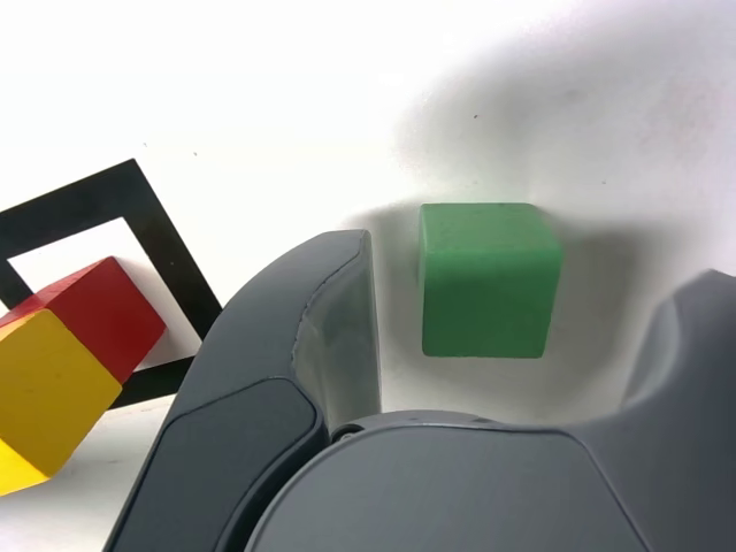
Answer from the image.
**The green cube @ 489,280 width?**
40 millimeters.

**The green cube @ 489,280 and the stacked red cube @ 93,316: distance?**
143 millimeters.

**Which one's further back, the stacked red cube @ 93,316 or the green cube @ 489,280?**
The stacked red cube.

